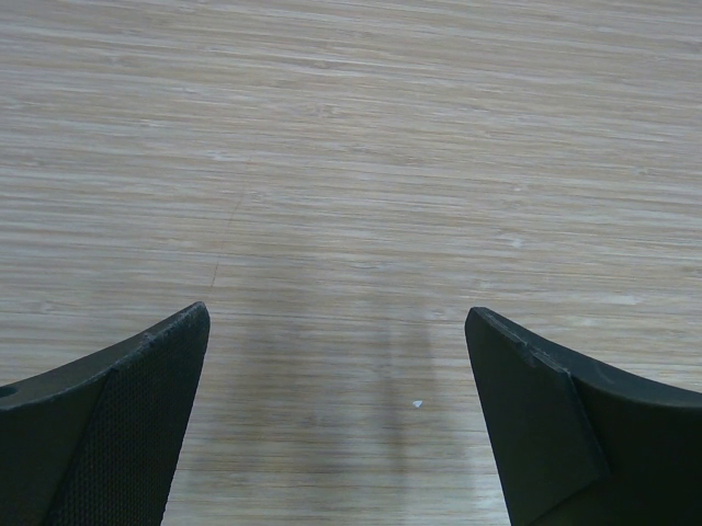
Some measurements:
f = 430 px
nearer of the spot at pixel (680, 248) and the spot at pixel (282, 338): the spot at pixel (282, 338)
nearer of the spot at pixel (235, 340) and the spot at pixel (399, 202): the spot at pixel (235, 340)
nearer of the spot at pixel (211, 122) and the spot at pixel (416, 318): the spot at pixel (416, 318)
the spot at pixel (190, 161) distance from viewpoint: 9 inches
